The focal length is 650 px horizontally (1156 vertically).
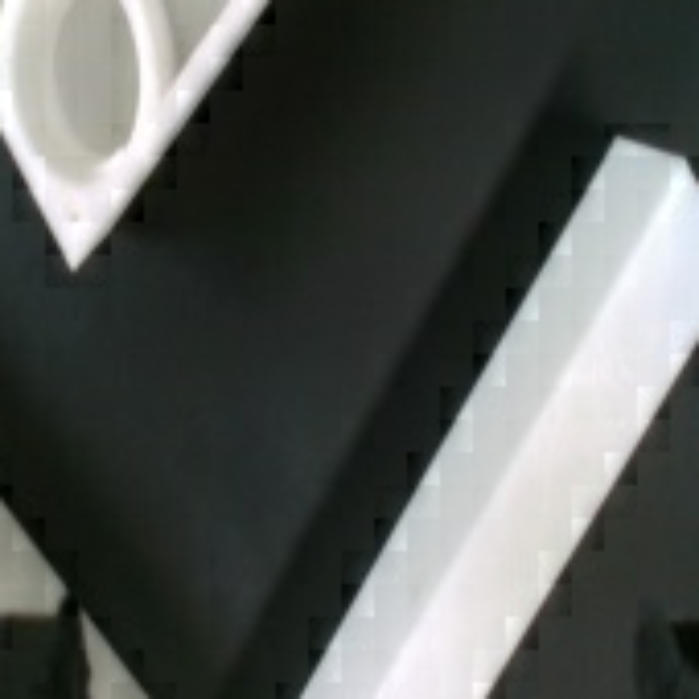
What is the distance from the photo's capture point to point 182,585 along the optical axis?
18.2cm

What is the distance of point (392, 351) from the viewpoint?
17.8cm

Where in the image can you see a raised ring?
[96, 47]

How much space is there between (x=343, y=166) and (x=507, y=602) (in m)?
0.073

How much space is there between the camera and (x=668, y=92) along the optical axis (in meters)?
0.175

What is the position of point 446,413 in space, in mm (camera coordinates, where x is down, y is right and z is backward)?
(10, 27, -182)

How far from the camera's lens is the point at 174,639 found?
7.25 inches

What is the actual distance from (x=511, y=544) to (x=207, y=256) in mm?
86

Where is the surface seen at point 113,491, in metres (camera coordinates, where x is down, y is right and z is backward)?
(0.022, -0.065, -0.176)

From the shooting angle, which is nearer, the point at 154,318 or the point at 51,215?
the point at 51,215

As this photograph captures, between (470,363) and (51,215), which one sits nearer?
(51,215)

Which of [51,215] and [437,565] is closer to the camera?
[51,215]

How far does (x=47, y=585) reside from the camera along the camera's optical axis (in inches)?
6.53

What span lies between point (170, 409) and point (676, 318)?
0.124 metres

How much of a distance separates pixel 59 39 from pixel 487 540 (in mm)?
122

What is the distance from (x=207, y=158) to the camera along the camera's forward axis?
165 millimetres

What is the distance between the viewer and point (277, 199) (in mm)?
169

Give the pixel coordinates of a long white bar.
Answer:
(548, 479)

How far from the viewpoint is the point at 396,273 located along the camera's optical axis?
17.5cm
